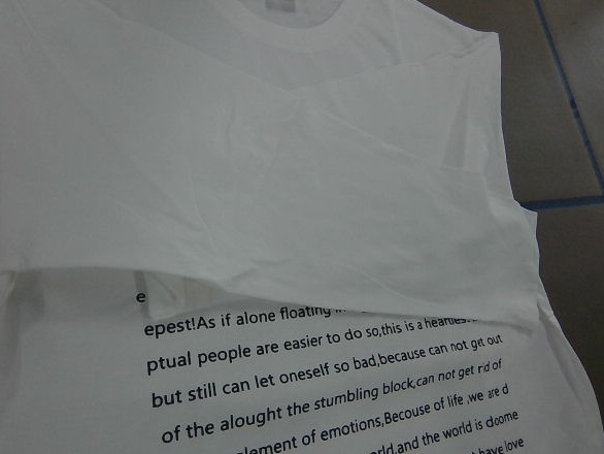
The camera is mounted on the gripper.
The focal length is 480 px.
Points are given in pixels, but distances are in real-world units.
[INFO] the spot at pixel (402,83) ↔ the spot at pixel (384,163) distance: 0.102 meters
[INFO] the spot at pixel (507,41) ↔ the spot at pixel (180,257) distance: 0.502 meters
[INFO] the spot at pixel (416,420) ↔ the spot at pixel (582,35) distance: 0.611 meters
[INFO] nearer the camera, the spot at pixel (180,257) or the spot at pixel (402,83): The spot at pixel (180,257)
